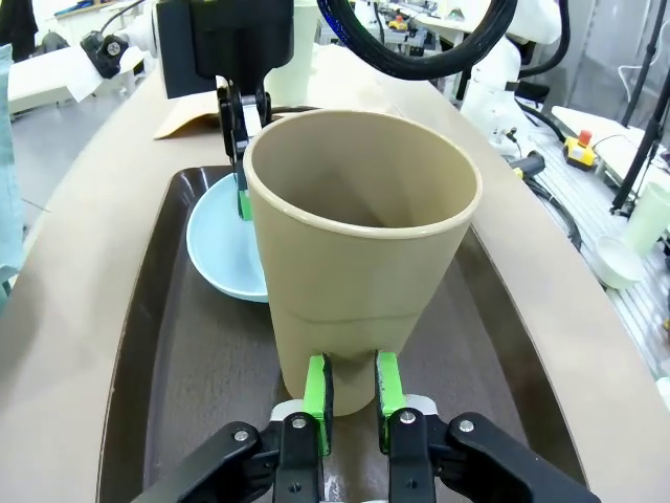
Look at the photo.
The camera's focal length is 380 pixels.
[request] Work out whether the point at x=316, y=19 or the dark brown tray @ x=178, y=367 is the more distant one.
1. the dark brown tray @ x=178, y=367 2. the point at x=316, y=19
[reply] 2. the point at x=316, y=19
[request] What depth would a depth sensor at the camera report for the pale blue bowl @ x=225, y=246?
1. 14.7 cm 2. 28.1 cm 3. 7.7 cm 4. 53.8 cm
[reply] 2. 28.1 cm
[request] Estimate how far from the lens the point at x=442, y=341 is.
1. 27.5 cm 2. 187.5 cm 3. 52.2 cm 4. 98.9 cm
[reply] 1. 27.5 cm
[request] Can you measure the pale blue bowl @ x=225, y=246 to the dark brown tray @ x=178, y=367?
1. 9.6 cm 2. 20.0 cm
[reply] 1. 9.6 cm
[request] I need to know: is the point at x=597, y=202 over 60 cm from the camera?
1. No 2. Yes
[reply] 2. Yes
